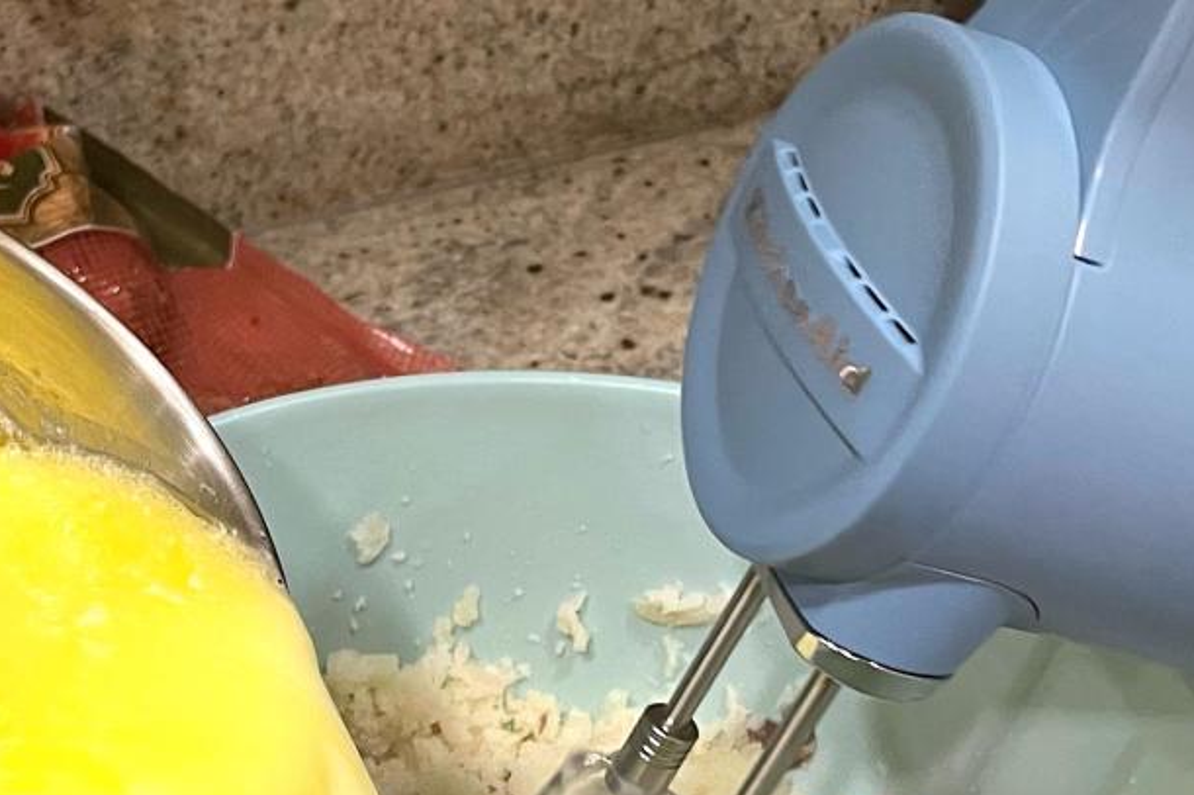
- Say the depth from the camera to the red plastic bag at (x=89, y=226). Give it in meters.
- I'd say 0.812 m.
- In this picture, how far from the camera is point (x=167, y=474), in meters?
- It's roughly 0.638 m from the lens.
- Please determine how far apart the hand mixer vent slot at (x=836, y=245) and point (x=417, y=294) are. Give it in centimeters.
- Roughly 37.7 cm.
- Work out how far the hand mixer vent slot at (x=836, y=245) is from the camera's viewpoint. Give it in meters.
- The camera is 0.546 m from the hand mixer vent slot at (x=836, y=245).
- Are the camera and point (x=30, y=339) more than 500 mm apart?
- yes
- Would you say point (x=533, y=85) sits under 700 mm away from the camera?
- no
